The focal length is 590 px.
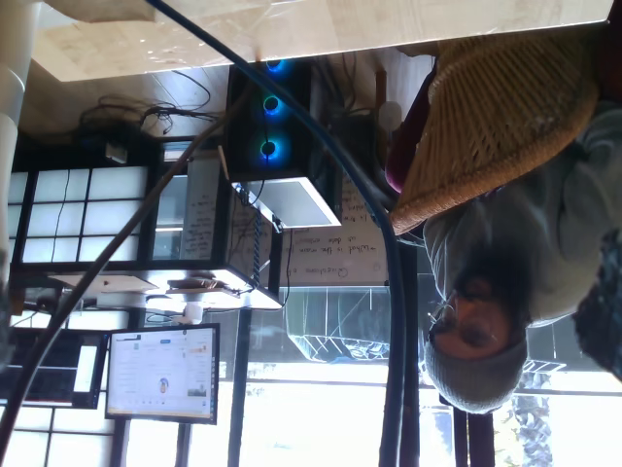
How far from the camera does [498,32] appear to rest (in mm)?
572

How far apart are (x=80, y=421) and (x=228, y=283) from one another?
3.442 ft

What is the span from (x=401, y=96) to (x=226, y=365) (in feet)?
4.403

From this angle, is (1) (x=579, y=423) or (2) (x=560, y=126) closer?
(2) (x=560, y=126)

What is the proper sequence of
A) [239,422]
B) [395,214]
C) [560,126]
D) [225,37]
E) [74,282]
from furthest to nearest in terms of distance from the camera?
1. [239,422]
2. [74,282]
3. [395,214]
4. [560,126]
5. [225,37]

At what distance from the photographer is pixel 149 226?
251.8 centimetres

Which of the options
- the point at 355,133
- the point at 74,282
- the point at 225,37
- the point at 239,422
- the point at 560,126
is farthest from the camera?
the point at 239,422

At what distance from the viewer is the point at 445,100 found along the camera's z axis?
1.248 metres

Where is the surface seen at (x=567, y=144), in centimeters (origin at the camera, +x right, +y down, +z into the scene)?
(47.8, -17.2, 110.3)

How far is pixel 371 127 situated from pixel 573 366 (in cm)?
175.9

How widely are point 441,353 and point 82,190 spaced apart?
2.088m

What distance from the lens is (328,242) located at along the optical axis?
249.7cm

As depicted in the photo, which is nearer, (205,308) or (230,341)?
(205,308)

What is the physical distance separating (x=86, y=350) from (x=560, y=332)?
229.2 centimetres

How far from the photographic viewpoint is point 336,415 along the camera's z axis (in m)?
3.157

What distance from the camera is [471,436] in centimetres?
233.1

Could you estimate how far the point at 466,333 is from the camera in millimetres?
1138

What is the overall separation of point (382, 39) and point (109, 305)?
2.003 meters

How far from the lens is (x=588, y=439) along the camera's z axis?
3045 millimetres

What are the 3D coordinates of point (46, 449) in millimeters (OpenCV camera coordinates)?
(-1055, 849, 2399)

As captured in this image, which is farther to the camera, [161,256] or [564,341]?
[564,341]

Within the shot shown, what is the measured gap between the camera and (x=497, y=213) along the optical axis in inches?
49.79

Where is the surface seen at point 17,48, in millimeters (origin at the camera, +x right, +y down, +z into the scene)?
(-238, -155, 489)
